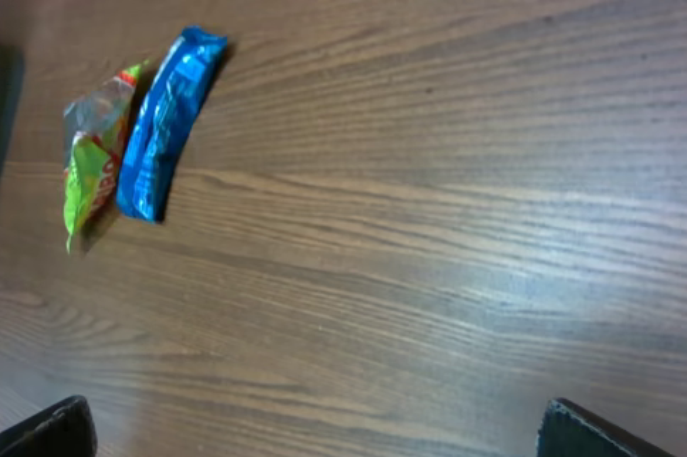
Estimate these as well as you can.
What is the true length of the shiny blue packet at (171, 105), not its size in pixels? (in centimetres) 18.7 cm.
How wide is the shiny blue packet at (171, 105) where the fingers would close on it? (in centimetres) 4.6 cm.
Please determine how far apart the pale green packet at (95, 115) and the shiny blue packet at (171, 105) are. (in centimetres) 9.1 cm.
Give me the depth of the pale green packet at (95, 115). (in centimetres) 45.4 cm.
